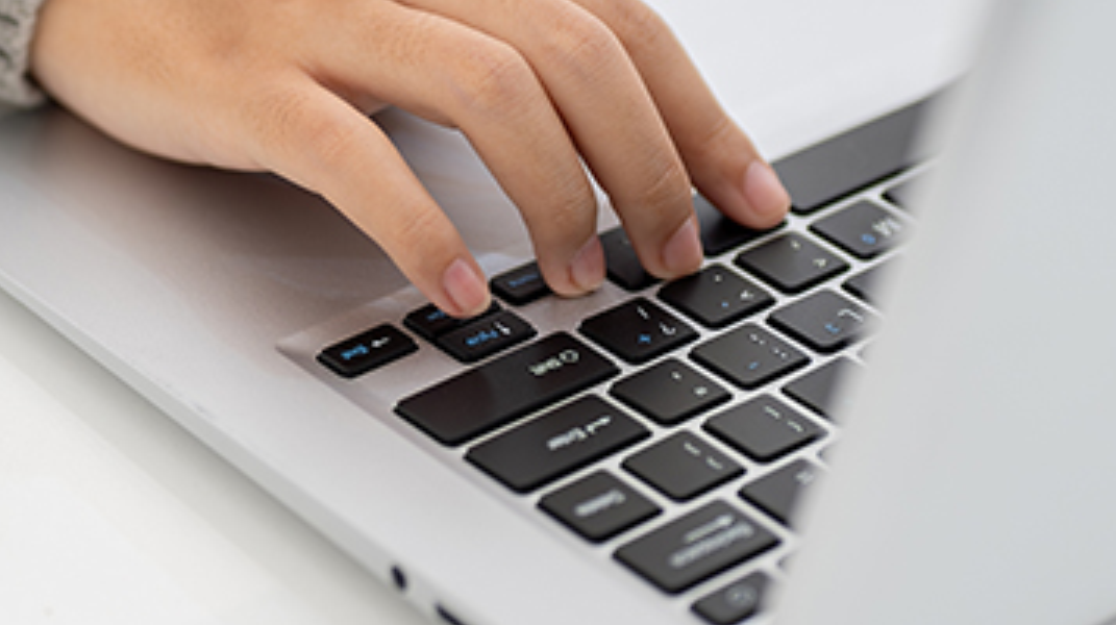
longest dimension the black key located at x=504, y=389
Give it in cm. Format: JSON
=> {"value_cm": 4.1}
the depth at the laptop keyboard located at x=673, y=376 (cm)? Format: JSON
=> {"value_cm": 56.9}
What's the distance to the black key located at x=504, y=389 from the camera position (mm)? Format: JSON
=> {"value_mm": 566}
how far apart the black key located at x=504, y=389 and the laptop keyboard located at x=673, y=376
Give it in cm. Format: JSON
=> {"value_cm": 3.4}
